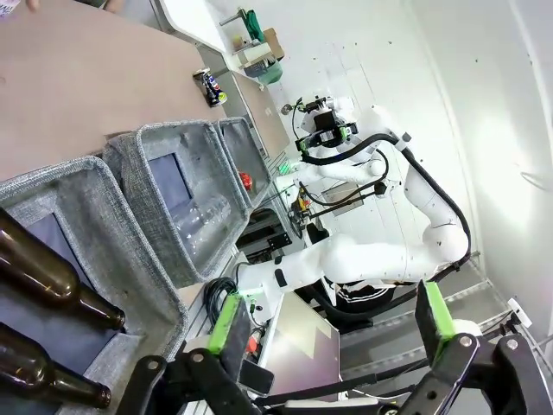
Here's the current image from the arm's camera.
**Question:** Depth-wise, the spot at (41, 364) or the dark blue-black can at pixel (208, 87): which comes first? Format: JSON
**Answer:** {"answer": "spot at (41, 364)"}

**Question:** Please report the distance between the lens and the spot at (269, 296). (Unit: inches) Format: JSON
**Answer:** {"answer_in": 37.0}

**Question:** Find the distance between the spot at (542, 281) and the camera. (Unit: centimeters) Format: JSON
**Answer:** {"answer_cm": 165.6}

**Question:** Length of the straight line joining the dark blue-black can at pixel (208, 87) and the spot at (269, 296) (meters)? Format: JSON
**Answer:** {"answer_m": 0.662}

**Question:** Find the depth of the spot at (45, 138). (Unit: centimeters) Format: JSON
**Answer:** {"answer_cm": 30.6}

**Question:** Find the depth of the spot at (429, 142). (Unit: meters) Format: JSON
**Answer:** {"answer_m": 2.946}

